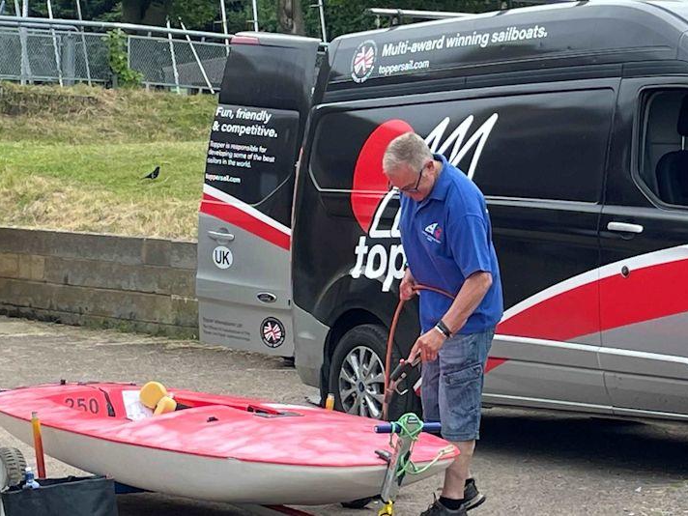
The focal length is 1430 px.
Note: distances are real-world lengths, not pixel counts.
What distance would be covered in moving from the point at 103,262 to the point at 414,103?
671 cm

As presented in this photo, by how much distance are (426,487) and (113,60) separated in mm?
19412

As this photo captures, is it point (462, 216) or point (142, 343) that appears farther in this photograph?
point (142, 343)

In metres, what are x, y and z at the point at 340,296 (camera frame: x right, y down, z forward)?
(-0.02, 0.25, 9.28)

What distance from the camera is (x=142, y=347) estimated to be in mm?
13843

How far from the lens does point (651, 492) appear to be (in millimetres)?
7664

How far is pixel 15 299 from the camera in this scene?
1588 cm

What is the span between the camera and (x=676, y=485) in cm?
780

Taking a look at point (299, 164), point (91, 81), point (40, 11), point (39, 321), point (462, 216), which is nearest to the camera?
point (462, 216)

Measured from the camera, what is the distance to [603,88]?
310 inches

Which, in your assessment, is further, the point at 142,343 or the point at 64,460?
the point at 142,343

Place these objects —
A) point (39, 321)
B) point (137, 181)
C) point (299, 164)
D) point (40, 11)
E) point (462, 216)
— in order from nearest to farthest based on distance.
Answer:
point (462, 216) → point (299, 164) → point (39, 321) → point (137, 181) → point (40, 11)

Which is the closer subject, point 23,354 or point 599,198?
point 599,198

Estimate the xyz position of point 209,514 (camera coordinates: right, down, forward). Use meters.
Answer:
(-0.70, 1.33, 7.41)

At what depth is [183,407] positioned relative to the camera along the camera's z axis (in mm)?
7488

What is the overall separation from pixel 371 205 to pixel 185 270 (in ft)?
17.7

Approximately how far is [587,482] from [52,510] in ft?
10.4

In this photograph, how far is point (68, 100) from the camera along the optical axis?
24353mm

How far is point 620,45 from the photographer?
25.7 feet

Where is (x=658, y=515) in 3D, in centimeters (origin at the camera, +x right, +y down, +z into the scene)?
(157, 128, 714)

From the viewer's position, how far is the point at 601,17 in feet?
26.1

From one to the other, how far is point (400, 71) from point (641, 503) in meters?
3.30

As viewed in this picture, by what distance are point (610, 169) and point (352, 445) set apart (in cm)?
246
